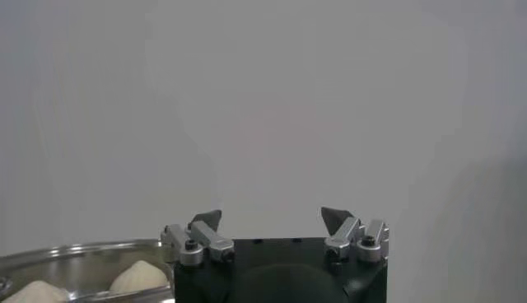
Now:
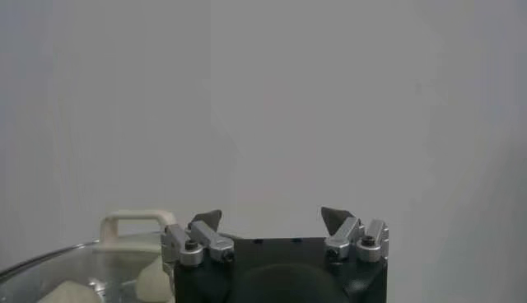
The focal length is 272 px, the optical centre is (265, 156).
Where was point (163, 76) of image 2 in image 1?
[153, 87]
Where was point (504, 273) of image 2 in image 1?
[469, 286]
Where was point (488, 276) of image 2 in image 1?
[456, 289]
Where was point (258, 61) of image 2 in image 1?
[244, 79]
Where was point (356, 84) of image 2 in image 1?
[332, 105]
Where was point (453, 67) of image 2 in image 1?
[414, 95]
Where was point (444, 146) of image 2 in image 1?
[410, 165]
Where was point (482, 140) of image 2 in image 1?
[443, 160]
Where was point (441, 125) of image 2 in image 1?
[407, 145]
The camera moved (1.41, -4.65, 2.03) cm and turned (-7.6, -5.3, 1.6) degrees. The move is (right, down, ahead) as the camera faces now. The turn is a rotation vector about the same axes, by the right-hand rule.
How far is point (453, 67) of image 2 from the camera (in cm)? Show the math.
Same point in image 1: (414, 95)
Lens distortion: small
With the camera's turn undone = (414, 95) rotated by (7.6, 5.3, -1.6) degrees = (453, 46)
Disparity in y = 46 - 67 = -21 px
Pixels from centre = 46 - 156 = -110 px
Depth = (focal length * move down - pixels from centre * move ahead) / disparity = (272 * (-4.65) - (-110) * 2.03) / (-21) = (-1264.8 - (-223.3)) / (-21) = -1041.5 / (-21) = 49.6 cm
